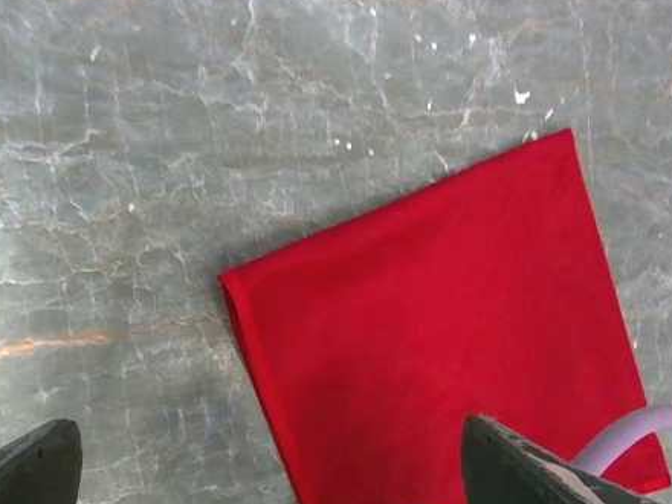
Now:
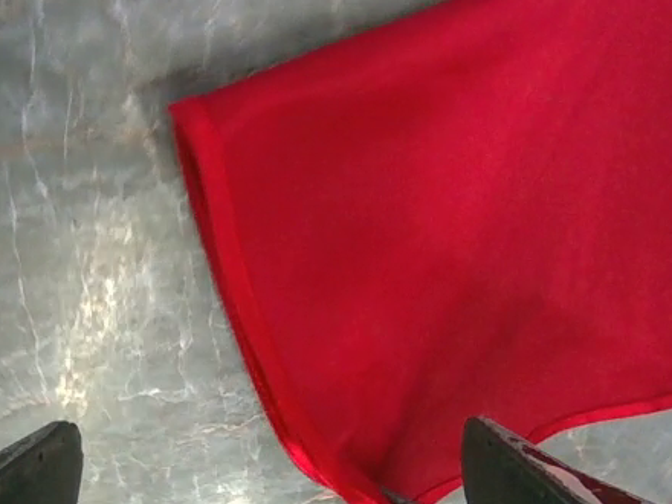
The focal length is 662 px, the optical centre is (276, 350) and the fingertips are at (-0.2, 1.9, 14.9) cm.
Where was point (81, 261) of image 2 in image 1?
[163, 397]
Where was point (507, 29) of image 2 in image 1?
[433, 214]
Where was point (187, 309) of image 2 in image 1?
[231, 428]
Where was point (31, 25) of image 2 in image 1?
[134, 268]
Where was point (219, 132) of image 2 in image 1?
[246, 285]
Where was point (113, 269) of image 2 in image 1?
[182, 402]
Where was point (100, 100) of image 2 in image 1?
[170, 303]
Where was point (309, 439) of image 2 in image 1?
out of view
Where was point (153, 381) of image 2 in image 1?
[212, 479]
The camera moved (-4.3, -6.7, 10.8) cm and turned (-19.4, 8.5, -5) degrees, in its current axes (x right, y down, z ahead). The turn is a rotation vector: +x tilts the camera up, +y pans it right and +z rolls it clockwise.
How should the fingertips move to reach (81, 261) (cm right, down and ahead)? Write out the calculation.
Match in image 1: (163, 397)
Lens distortion: small
With the camera's turn undone = (163, 397) rotated by (19.4, -8.5, 5) degrees = (58, 150)
Disparity in y = 150 - 261 = -111 px
Pixels from centre = 150 - 350 = -200 px
Depth = (focal length * move down - pixels from centre * move ahead) / disparity = (662 * (-6.7) - (-200) * 10.8) / (-111) = (-4435.4 - (-2160)) / (-111) = -2275.4 / (-111) = 20.5 cm
Right of the camera = (x - centre x) * depth / focal length = (81 - 276) * 20.5 / 662 = -6.0 cm
Down from the camera = (y - centre y) * depth / focal length = (261 - 350) * 20.5 / 662 = -2.8 cm
Offset = (right, down, depth) - fingertips = (-6.0, -2.8, 20.5) - (-0.2, 1.9, 14.9) = (-5.8, -4.7, 5.6) cm
Between the fingers? no
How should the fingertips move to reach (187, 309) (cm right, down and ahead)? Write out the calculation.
Match in image 1: (231, 428)
Lens distortion: small
With the camera's turn undone = (231, 428) rotated by (19.4, -8.5, 5) degrees = (131, 191)
Disparity in y = 191 - 309 = -118 px
Pixels from centre = 191 - 350 = -159 px
Depth = (focal length * move down - pixels from centre * move ahead) / disparity = (662 * (-6.7) - (-159) * 10.8) / (-118) = (-4435.4 - (-1717.2)) / (-118) = -2718.2 / (-118) = 23.0 cm
Right of the camera = (x - centre x) * depth / focal length = (187 - 276) * 23.0 / 662 = -3.1 cm
Down from the camera = (y - centre y) * depth / focal length = (309 - 350) * 23.0 / 662 = -1.4 cm
Offset = (right, down, depth) - fingertips = (-3.1, -1.4, 23.0) - (-0.2, 1.9, 14.9) = (-2.9, -3.3, 8.1) cm
Between the fingers? no
